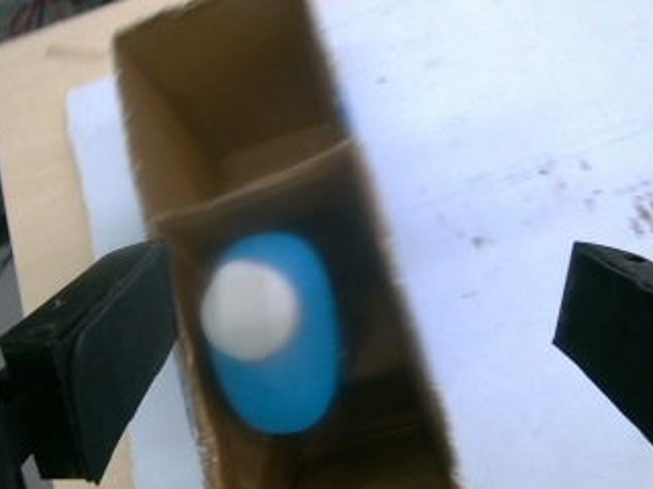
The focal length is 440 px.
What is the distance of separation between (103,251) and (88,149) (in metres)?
0.095

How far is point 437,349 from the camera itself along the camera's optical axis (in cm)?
32.6

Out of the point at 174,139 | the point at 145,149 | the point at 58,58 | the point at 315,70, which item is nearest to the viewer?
the point at 145,149

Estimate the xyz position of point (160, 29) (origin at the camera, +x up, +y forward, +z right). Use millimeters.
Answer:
(106, 217, -82)

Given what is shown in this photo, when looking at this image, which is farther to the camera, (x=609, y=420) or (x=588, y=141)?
(x=588, y=141)

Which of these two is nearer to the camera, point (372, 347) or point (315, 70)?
point (315, 70)

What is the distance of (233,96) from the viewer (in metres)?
0.291

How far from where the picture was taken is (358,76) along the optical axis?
37.1cm

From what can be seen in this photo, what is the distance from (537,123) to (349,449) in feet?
0.943

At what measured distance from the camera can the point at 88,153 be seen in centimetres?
39.2

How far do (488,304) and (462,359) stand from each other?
0.148ft

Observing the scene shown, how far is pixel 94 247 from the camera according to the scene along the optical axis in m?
0.379

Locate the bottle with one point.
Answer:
[272, 327]

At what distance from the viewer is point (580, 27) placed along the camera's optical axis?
36.0 cm

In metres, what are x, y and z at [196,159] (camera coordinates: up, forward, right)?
(0.057, 0.298, -0.087)

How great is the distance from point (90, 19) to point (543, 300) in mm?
482

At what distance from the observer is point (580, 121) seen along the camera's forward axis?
346 millimetres

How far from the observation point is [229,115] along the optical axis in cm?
31.1
